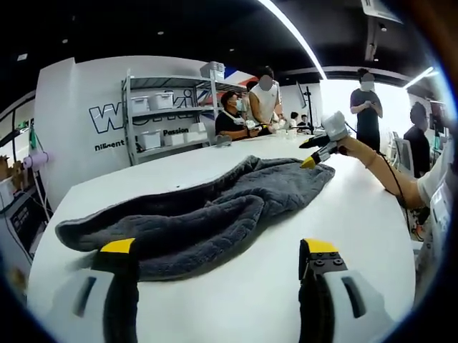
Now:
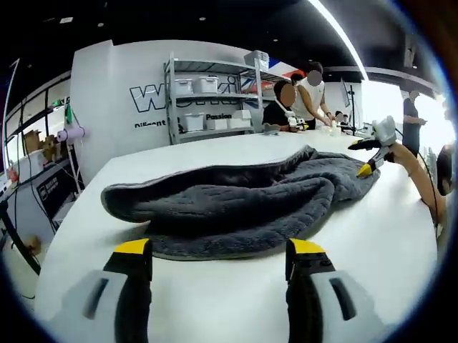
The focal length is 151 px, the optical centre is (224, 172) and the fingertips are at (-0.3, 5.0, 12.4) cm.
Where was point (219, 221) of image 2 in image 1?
[142, 248]
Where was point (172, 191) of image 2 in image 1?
[110, 223]
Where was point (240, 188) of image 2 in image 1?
[160, 217]
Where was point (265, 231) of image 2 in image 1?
[180, 256]
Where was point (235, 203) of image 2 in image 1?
[152, 232]
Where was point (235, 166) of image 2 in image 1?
[162, 194]
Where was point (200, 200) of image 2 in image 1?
[127, 231]
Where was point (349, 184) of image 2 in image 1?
[284, 197]
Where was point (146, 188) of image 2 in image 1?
[87, 222]
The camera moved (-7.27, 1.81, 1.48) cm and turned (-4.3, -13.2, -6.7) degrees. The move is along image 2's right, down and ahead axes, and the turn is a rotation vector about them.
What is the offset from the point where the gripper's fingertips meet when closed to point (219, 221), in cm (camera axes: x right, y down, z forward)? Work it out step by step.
In image 1: (142, 248)
Lens distortion: too large to triangulate
Depth ≈ 17.4 cm
Right of the camera ≈ -0.6 cm
Down from the camera ≈ 5.8 cm
From the fingertips = (right, down, depth) - fingertips = (-0.6, 5.8, 17.4) - (-0.3, 5.0, 12.4) = (-0.3, 0.8, 5.0) cm
Is that point where the fingertips would close? no
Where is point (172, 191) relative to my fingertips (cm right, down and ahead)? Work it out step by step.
In image 1: (110, 223)
Lens distortion: too large to triangulate
Depth ≈ 19.5 cm
Right of the camera ≈ -7.0 cm
Down from the camera ≈ 2.6 cm
From the fingertips = (right, down, depth) - fingertips = (-7.0, 2.6, 19.5) - (-0.3, 5.0, 12.4) = (-6.7, -2.4, 7.1) cm
Is that point where the fingertips would close? no
